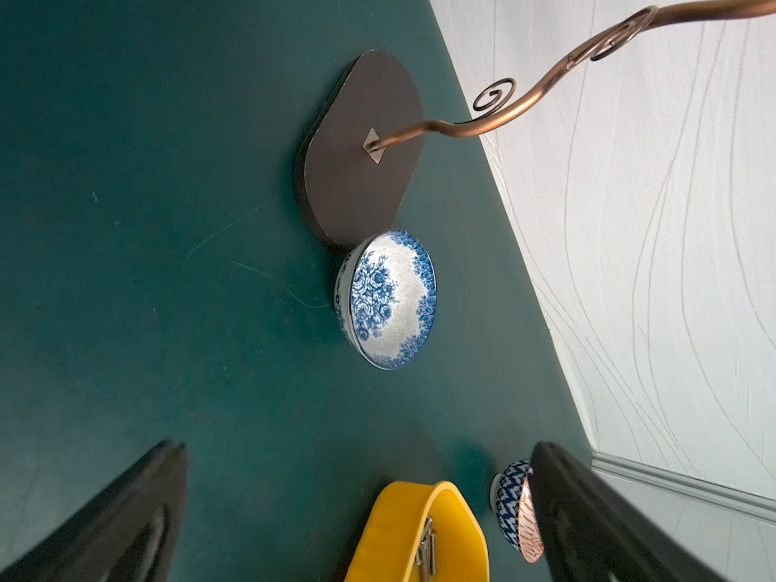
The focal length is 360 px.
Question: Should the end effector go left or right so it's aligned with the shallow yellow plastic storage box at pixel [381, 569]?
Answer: right

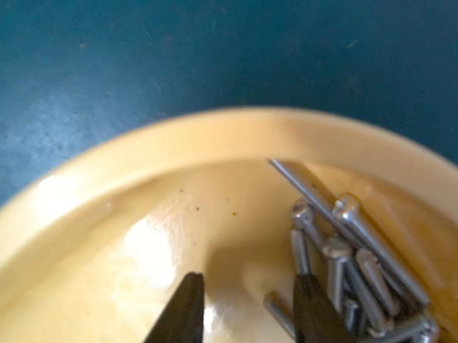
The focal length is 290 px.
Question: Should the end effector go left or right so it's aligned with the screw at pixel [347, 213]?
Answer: right

